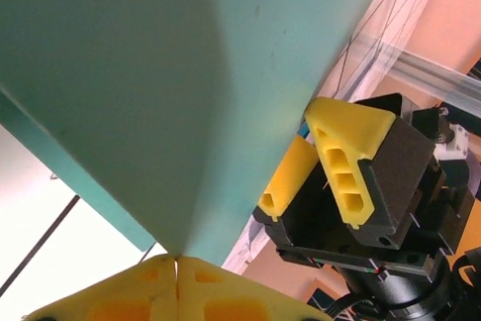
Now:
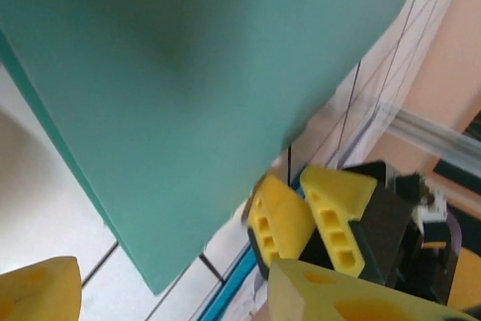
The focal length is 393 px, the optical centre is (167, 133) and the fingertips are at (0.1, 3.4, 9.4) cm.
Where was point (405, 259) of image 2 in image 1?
[422, 201]
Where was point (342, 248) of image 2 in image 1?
[350, 190]
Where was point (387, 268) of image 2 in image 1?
[400, 214]
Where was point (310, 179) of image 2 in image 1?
[316, 113]
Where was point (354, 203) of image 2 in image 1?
[366, 140]
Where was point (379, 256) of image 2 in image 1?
[391, 199]
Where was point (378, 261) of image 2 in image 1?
[390, 205]
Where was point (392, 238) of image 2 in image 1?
[408, 179]
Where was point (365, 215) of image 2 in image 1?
[379, 153]
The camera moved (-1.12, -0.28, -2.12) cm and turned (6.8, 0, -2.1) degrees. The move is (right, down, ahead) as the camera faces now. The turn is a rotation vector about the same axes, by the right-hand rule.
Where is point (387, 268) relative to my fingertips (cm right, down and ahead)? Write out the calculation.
In image 1: (400, 214)
Lens distortion: too large to triangulate
Depth: about 20.4 cm
Right of the camera: about 11.6 cm
Down from the camera: about 7.1 cm
From the fingertips = (right, down, depth) - fingertips = (11.6, 7.1, 20.4) - (0.1, 3.4, 9.4) = (11.5, 3.7, 11.0) cm
Between the fingers? no
